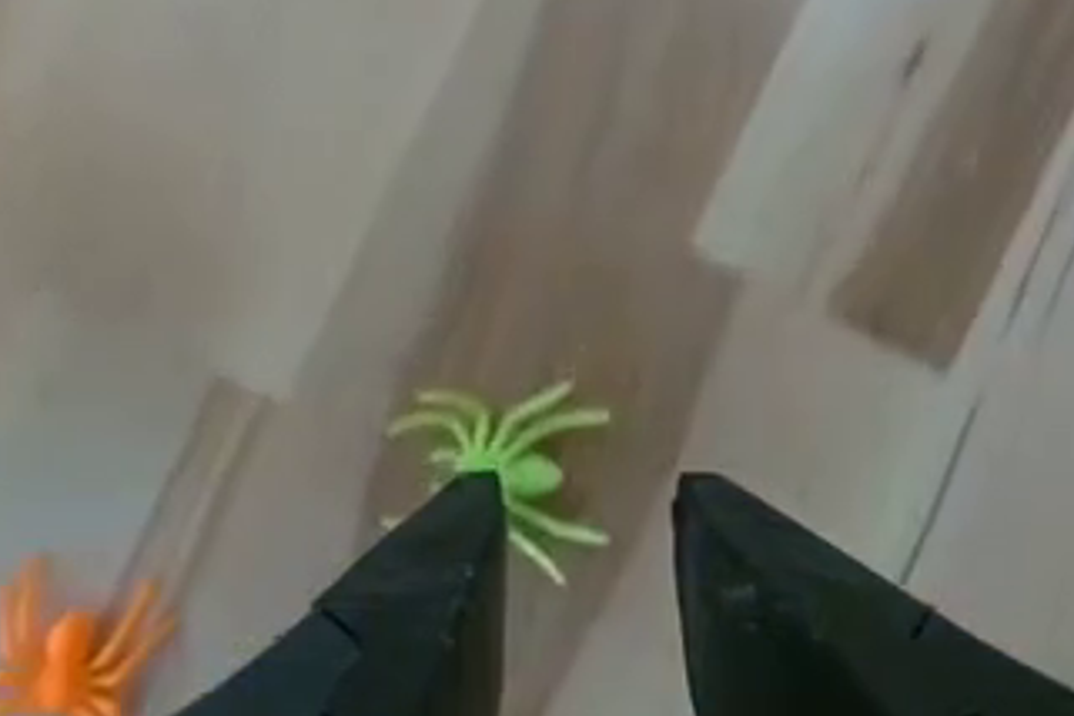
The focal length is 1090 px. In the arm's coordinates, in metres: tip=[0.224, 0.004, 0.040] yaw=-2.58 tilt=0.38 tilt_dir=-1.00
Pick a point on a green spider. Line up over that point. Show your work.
Green spider: pixel (500, 443)
Spot straight below the gripper: (572, 478)
Offset right in the image ≈ -0.011 m
Offset up in the image ≈ 0.006 m
Image right, in the arm's axes = (cos(yaw), sin(yaw)) = (cos(-2.58), sin(-2.58)) = (-0.846, -0.533)
Image up, in the arm's axes = (-sin(yaw), cos(yaw)) = (0.533, -0.846)
Move = offset right · image right + offset up · image up = -0.011 · (-0.846, -0.533) + 0.006 · (0.533, -0.846) = (0.013, 0.001) m
Goal = tip + move = (0.224, 0.004) + (0.013, 0.001) = (0.237, 0.005) m
Length of the move = √(0.013² + 0.001²) = 0.013 m
Lined up already (within 0.02 m)? 0.013 < 0.02, so yes
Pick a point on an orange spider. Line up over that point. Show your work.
Orange spider: pixel (61, 677)
Spot straight below the gripper: (572, 478)
Offset right in the image ≈ -0.077 m
Offset up in the image ≈ -0.030 m
Image right, in the arm's axes = (cos(yaw), sin(yaw)) = (cos(-2.58), sin(-2.58)) = (-0.846, -0.533)
Image up, in the arm's axes = (-sin(yaw), cos(yaw)) = (0.533, -0.846)
Move = offset right · image right + offset up · image up = -0.077 · (-0.846, -0.533) + (-0.030) · (0.533, -0.846) = (0.049, 0.066) m
Goal = tip + move = (0.224, 0.004) + (0.049, 0.066) = (0.273, 0.070) m
Length of the move = √(0.049² + 0.066²) = 0.082 m
Lined up already (within 0.02 m)? 0.082 ≥ 0.02, so no
